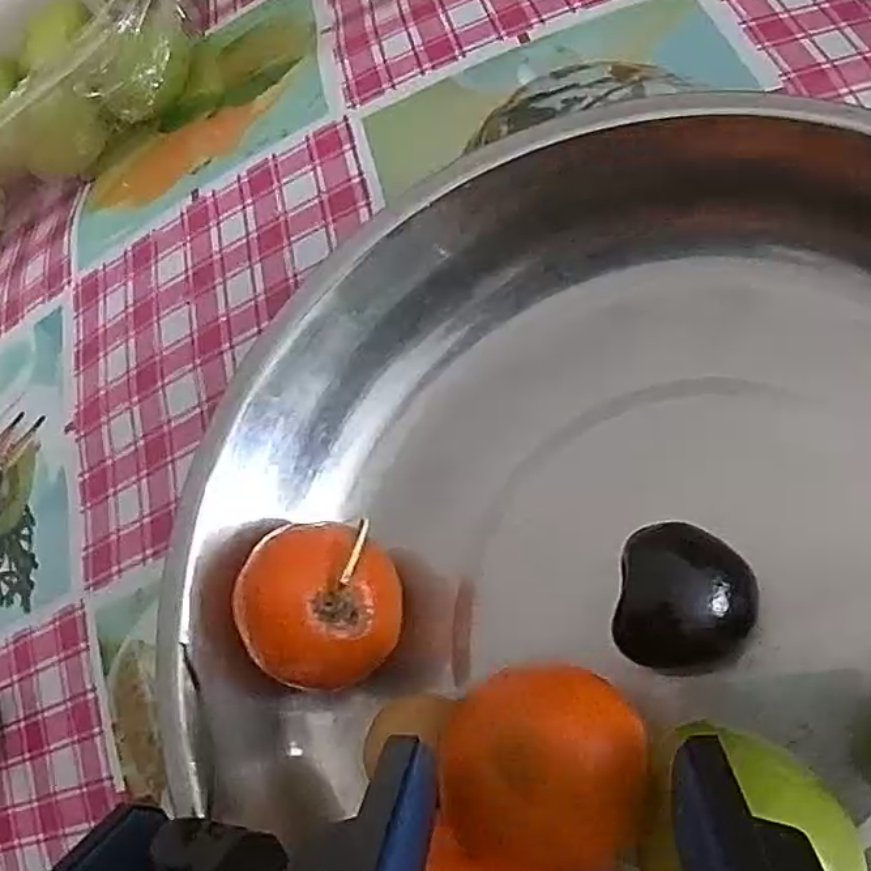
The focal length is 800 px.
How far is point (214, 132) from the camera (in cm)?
24.9
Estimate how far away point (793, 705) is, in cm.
16.0
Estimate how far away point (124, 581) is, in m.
0.215
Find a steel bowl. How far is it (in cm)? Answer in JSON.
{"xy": [822, 337], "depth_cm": 17.3}
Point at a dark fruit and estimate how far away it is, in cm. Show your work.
Position in the image: (691, 596)
Edge pixels: (676, 672), (697, 528)
Size in pixels = sqrt((697 - 676)^2 + (672 - 528)^2) = 146 px
True size ≈ 2.8 cm
Depth = focal length * true size / size in pixels = 800 * 2.8 / 146 = 15.3 cm
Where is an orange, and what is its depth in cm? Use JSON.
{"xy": [538, 750], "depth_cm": 12.1}
